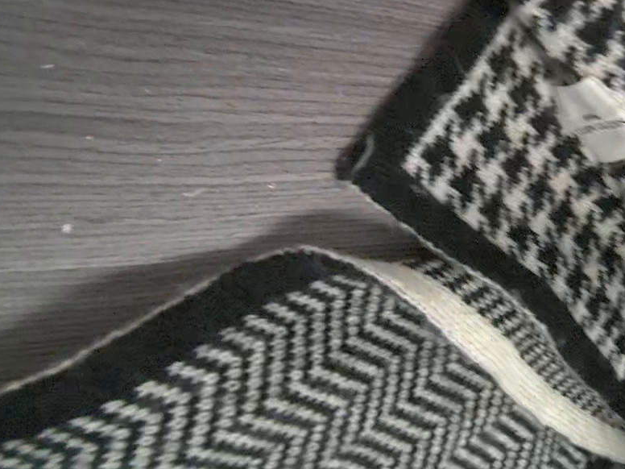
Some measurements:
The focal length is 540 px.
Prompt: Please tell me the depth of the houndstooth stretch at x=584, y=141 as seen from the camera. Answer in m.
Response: 0.227 m.

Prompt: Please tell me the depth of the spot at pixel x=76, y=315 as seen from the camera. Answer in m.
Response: 0.199 m.

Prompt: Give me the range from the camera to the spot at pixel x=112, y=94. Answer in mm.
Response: 190 mm.

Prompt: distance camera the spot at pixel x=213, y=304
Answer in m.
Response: 0.206 m.

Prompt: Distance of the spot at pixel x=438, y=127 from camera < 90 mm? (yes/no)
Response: No.

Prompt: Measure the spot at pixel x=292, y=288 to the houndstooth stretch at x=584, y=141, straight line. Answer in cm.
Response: 14.4 cm.

